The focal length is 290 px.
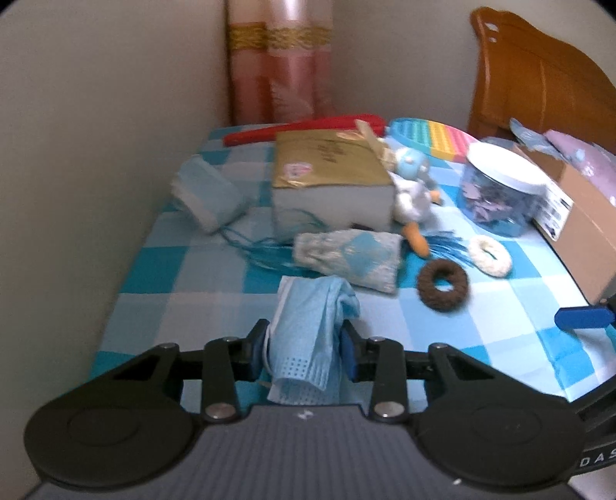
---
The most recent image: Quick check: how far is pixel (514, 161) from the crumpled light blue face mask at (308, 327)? Looks like 11.9 in.
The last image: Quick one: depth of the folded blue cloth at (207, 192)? Close to 10.1 in.
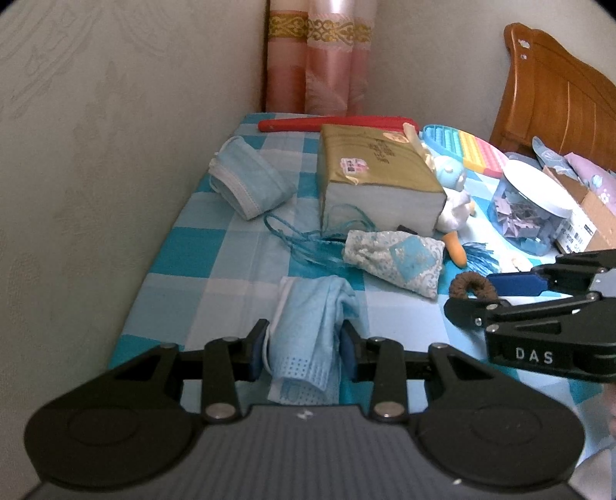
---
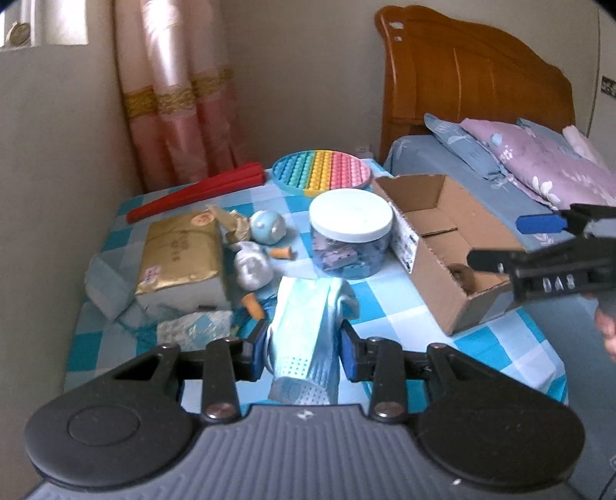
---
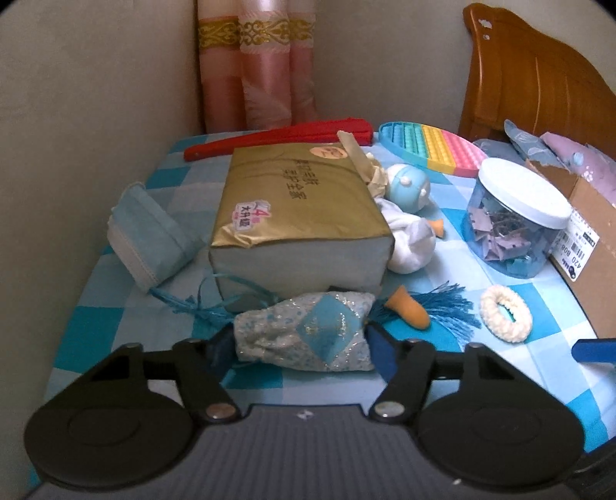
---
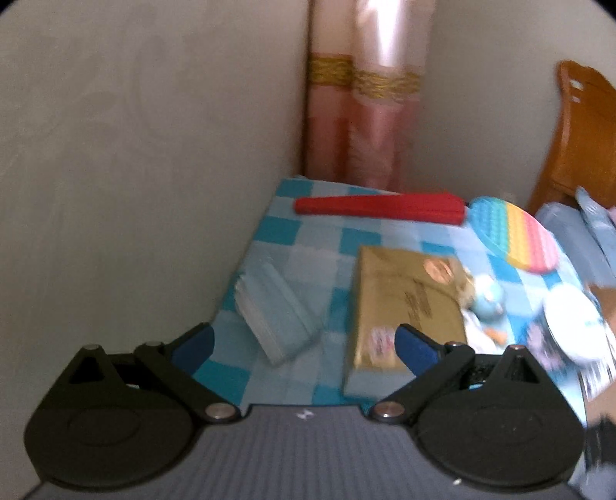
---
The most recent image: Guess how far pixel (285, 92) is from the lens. I'd estimate 15.2 in.
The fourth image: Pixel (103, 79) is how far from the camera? Roughly 7.2 in from the viewpoint.
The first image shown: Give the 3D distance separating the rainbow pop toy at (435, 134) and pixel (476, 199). Approximately 11.0 in.
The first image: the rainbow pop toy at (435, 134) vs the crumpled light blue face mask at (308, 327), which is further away The rainbow pop toy is farther.
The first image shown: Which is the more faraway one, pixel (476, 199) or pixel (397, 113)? Probably pixel (397, 113).
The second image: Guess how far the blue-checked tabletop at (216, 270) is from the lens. It's 8.1 in away.
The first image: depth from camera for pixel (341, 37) 34.4 in from the camera.
